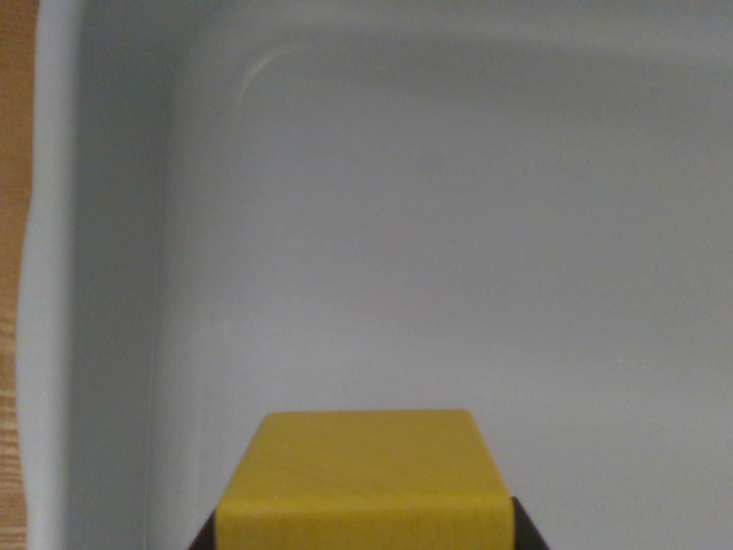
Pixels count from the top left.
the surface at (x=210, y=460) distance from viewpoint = 417 mm
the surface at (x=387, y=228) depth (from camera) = 404 mm
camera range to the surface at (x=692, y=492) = 429 mm
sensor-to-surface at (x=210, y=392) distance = 412 mm
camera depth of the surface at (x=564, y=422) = 421 mm
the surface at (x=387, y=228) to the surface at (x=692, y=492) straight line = 245 mm
